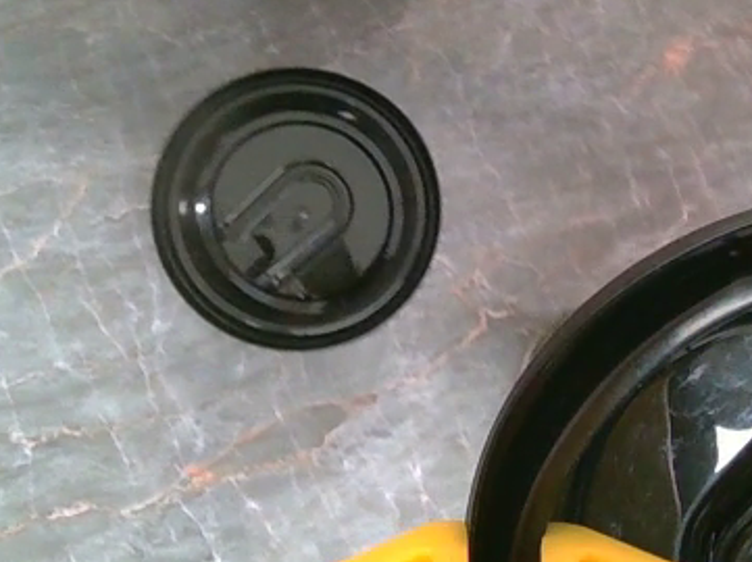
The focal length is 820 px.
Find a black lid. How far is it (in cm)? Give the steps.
Position in the image: (292, 186)
Edges: (153, 209), (438, 209)
Size in the image = 438 - 153 = 285 px
Real size ≈ 8.8 cm
Distance from the camera = focal length × real size / size in the image = 820 × 8.8 / 285 = 25.3 cm
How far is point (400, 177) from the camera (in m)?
0.272
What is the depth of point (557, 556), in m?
0.081
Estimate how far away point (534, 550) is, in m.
0.084
